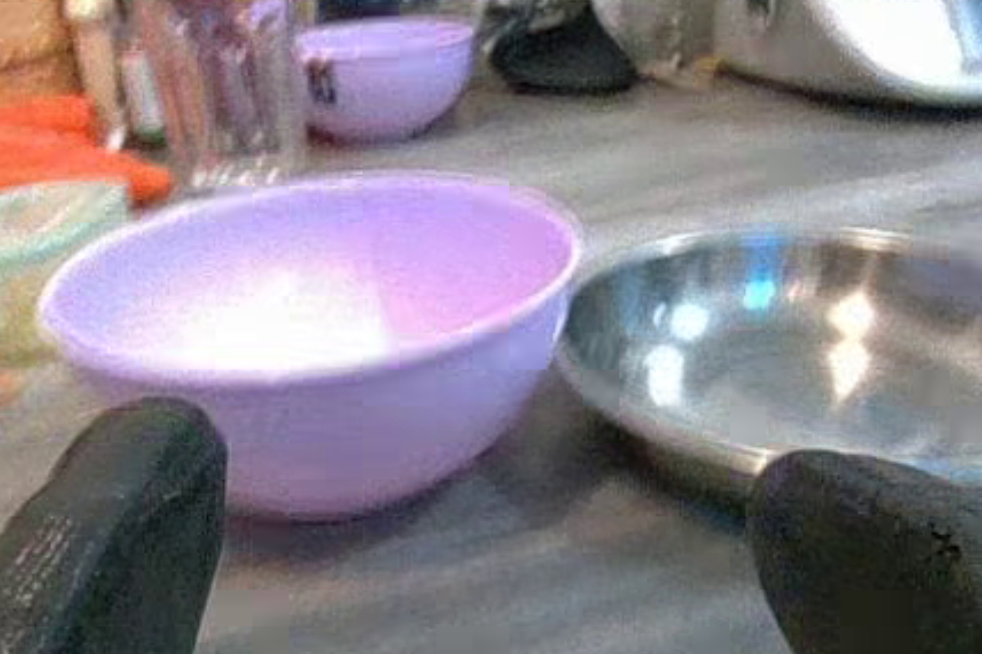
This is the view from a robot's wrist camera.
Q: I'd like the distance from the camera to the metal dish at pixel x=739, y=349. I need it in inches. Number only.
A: 11.9
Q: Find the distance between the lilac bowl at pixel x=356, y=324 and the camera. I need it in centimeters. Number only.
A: 30.8
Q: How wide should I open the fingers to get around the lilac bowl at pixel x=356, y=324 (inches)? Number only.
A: 4.5
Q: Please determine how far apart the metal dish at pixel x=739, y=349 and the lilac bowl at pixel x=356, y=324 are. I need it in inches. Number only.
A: 4.9
